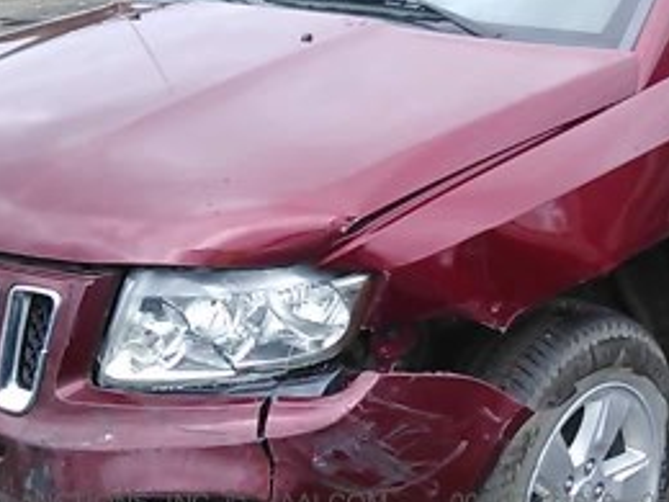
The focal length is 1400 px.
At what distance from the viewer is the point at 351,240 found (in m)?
2.49

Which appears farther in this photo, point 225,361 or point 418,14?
point 418,14

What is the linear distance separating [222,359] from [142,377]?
5.7 inches

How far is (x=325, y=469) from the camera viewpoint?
8.01 ft

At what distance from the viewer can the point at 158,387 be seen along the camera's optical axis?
251 centimetres

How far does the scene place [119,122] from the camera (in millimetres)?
2854

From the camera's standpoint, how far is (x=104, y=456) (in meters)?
2.47

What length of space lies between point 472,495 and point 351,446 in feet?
1.05

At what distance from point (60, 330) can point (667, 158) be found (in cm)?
134

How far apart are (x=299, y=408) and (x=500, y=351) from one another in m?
0.49

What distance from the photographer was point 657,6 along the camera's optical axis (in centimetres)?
311

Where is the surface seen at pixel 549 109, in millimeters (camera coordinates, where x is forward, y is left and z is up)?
(2823, -438, 288)

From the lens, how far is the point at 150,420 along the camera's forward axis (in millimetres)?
2475

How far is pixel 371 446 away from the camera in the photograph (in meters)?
2.47

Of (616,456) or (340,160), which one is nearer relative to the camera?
(340,160)

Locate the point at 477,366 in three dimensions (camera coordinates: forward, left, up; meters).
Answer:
(2.70, -0.28, -0.22)

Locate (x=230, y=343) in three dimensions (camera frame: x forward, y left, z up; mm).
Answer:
(2505, 183, -163)

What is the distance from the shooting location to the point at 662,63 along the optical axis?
3.05 metres

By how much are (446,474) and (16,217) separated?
918mm

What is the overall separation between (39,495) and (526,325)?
984mm
